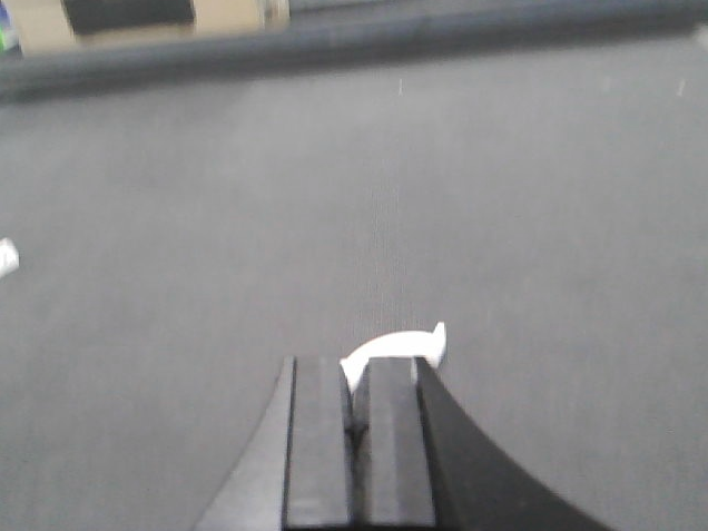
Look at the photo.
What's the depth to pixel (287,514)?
Approx. 7.7 centimeters
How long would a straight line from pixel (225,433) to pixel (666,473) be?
Approx. 30.4 centimeters
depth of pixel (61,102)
Approx. 102.1 centimeters
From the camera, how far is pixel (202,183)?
Approx. 72.8 centimeters
